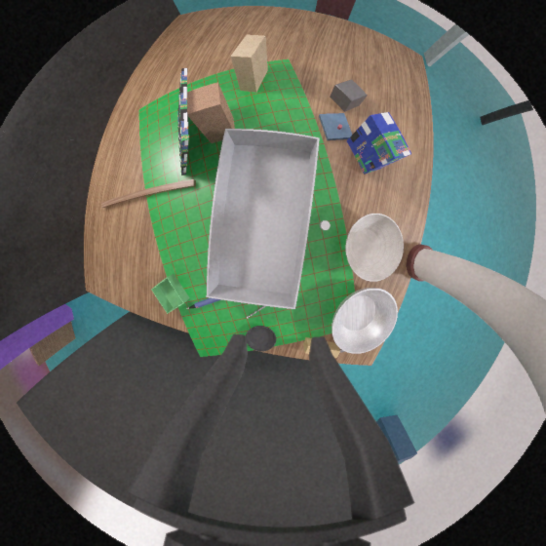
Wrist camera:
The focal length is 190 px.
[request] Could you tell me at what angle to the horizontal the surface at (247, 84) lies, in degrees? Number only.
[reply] 90
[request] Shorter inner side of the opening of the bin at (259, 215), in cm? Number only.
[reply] 15.4
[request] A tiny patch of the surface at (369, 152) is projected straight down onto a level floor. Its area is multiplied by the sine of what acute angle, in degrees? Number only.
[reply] 0
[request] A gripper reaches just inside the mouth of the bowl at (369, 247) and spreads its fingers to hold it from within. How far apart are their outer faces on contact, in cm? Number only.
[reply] 12.6
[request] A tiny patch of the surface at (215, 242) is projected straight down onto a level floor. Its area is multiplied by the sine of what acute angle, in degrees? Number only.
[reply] 0
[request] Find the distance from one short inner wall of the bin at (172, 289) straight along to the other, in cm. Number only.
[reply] 6.4
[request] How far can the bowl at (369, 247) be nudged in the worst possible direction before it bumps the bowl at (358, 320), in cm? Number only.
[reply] 1.4
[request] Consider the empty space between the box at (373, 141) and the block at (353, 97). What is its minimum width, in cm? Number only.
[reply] 7.1
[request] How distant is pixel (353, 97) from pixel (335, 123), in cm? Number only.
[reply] 7.6
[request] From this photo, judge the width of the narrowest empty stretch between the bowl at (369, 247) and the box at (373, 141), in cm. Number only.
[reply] 8.8
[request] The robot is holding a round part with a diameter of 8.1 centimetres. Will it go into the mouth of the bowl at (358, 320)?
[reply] Yep
